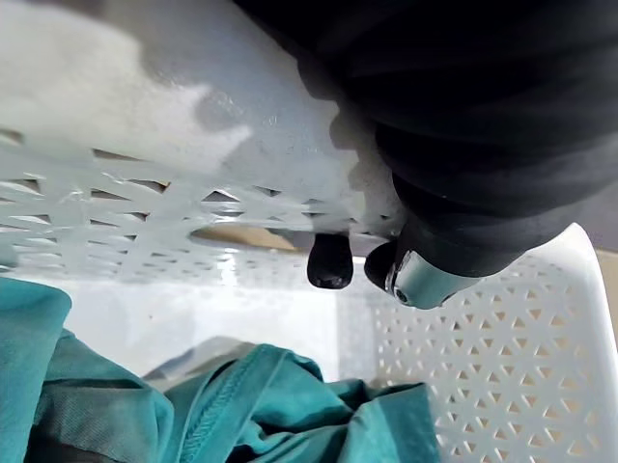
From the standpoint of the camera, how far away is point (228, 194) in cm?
7.7

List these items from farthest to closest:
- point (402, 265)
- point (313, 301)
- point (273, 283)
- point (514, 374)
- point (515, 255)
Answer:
point (313, 301) → point (273, 283) → point (514, 374) → point (402, 265) → point (515, 255)

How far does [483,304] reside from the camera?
18.3cm

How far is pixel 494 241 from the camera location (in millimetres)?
59

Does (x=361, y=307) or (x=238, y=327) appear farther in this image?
(x=361, y=307)

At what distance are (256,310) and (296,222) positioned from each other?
13.6 cm

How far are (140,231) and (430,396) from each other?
0.685ft

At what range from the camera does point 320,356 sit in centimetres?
23.1

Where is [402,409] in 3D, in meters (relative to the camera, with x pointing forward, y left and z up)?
(0.204, -0.059, -0.117)

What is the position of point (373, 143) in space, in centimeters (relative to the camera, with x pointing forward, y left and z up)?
(6.3, -1.2, 2.1)

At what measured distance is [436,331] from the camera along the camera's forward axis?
208 mm

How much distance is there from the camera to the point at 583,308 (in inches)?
5.57

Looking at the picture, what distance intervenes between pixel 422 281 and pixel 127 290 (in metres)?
0.175

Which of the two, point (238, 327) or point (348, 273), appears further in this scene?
point (238, 327)

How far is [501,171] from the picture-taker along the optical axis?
4.6 cm

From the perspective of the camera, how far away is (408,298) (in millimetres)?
95

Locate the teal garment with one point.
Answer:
(241, 404)

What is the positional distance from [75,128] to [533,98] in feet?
0.243
